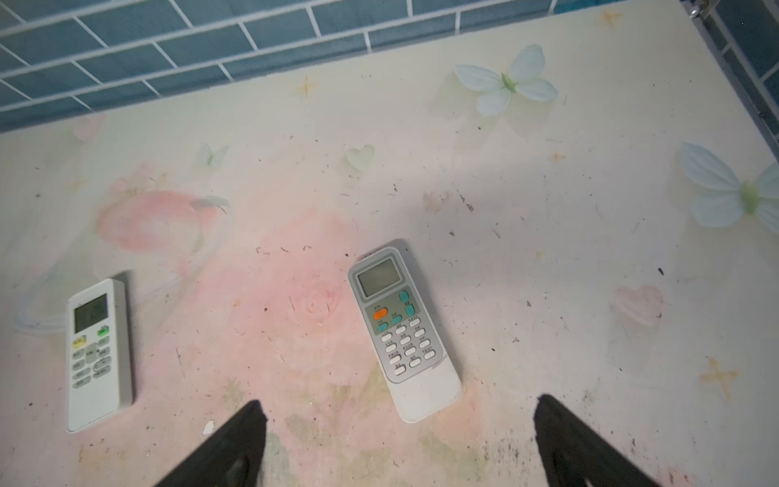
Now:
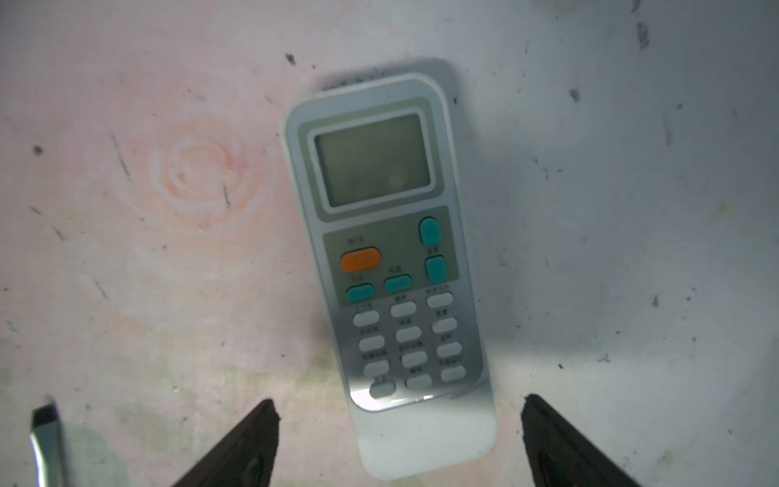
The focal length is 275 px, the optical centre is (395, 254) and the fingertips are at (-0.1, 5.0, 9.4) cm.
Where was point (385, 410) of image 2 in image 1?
[403, 380]
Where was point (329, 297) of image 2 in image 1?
[370, 332]
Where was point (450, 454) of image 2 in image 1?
[443, 404]
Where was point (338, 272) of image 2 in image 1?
[372, 321]
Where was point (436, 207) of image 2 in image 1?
[404, 286]
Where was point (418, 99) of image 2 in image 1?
[389, 254]
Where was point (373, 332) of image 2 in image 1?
[391, 343]
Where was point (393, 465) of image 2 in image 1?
[414, 414]
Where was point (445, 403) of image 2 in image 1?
[430, 371]
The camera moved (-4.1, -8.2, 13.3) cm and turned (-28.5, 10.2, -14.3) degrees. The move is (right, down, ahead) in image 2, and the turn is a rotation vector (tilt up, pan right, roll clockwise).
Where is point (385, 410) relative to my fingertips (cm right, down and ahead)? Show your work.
Match in image 1: (403, 380)
Lens distortion: small
Corrected for the turn = (403, 380) rotated by (28.5, -10.2, 14.3) degrees = (342, 229)
Disparity in y = 229 - 410 = -181 px
Pixels from centre = 229 - 254 = -25 px
Depth = (focal length × move down - pixels from centre × move ahead) / disparity = (275 × (-8.2) - (-25) × 13.3) / (-181) = (-2255 - (-332.5)) / (-181) = -1922.5 / (-181) = 10.6 cm
Right of the camera ≈ -0.4 cm
Down from the camera ≈ 5.5 cm
From the fingertips = (right, down, depth) - fingertips = (-0.4, 5.5, 10.6) - (-0.1, 5.0, 9.4) = (-0.3, 0.5, 1.2) cm
Between the fingers? maybe
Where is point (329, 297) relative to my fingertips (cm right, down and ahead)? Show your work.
Match in image 1: (370, 332)
Lens distortion: small, but non-square pixels can throw off triangulation
Estimated depth ≈ 9.8 cm
Right of the camera = (x - centre x) × depth / focal length = (329 - 395) × 9.8 / 275 = -2.4 cm
Down from the camera = (y - centre y) × depth / focal length = (297 - 254) × 9.8 / 275 = 1.5 cm
From the fingertips = (right, down, depth) - fingertips = (-2.4, 1.5, 9.8) - (-0.1, 5.0, 9.4) = (-2.3, -3.5, 0.4) cm
Between the fingers? no
